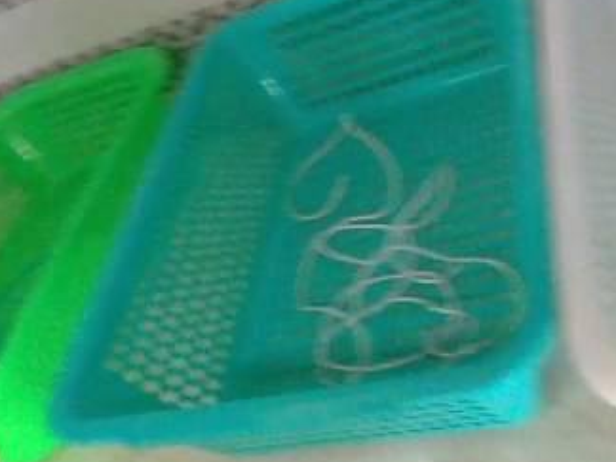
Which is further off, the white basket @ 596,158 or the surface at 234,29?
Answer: surface at 234,29
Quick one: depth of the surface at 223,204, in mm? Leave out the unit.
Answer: 529
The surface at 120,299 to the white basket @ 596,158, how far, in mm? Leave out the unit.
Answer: 271
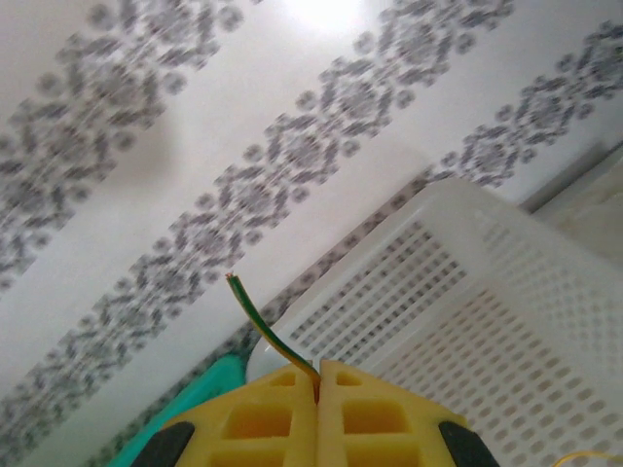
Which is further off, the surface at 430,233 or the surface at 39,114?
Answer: surface at 430,233
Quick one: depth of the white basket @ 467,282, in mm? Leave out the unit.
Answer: 367
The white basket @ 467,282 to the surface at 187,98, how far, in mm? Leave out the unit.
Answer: 295
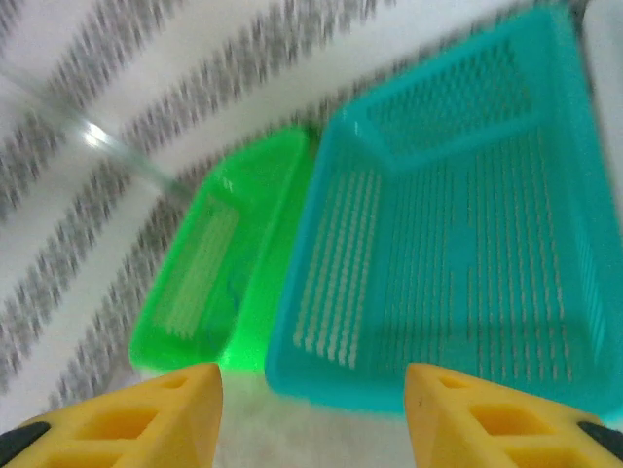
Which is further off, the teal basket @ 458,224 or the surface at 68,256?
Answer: surface at 68,256
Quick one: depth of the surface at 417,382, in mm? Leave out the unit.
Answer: 84
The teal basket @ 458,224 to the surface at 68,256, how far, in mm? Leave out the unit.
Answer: 667
